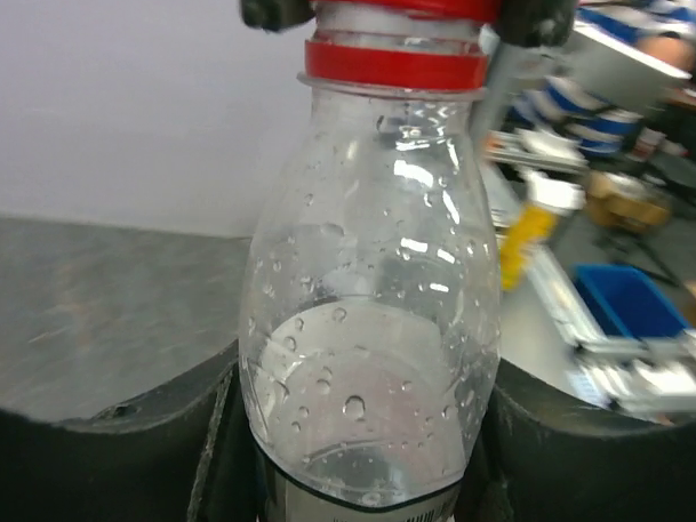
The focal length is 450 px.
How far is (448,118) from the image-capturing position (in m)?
0.074

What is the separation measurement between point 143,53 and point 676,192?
2.490 meters

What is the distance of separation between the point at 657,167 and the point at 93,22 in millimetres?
2512

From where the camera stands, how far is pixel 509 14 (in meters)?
0.064

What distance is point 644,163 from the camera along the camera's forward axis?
276.7cm

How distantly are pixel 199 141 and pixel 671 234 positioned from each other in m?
3.308

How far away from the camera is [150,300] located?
65.5cm

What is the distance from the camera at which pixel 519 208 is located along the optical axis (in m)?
1.105

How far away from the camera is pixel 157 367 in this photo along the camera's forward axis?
22.93 inches

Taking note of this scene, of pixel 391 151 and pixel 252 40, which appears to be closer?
pixel 391 151

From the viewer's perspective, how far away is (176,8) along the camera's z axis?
59.5 centimetres

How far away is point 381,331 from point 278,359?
20 mm

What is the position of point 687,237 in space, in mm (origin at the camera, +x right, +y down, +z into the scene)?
(2344, -166, 2986)

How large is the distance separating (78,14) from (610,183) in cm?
289.9

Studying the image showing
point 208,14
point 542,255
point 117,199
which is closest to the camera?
point 208,14

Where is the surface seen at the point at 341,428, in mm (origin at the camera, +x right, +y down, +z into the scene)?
(-1, 29, 76)

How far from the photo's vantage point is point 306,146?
0.269 feet

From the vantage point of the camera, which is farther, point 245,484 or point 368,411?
point 245,484

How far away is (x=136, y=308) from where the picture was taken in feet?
2.100

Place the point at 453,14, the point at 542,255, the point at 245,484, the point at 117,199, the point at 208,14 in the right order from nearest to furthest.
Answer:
the point at 453,14 → the point at 245,484 → the point at 208,14 → the point at 117,199 → the point at 542,255

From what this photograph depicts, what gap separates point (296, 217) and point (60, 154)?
2.573 feet

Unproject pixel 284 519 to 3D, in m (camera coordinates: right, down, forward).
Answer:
(-0.013, 0.051, 0.087)
